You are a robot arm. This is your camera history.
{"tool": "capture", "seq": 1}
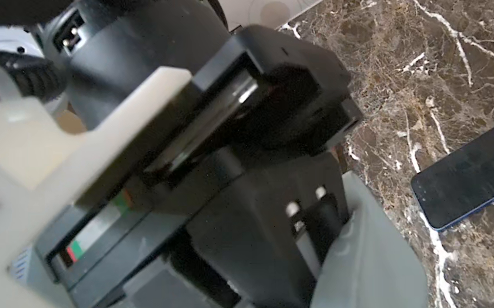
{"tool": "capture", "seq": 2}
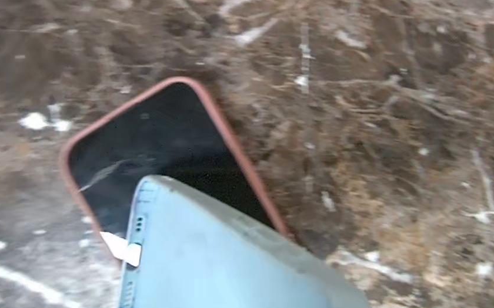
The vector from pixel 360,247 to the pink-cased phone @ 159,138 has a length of 112 millimeters.
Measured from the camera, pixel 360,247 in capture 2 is 202 millimeters away.
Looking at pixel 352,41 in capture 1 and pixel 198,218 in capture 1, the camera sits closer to pixel 198,218 in capture 1.
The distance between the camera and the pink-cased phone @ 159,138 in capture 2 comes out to 207 millimeters.
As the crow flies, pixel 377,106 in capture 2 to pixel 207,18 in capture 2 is 97 millimeters.
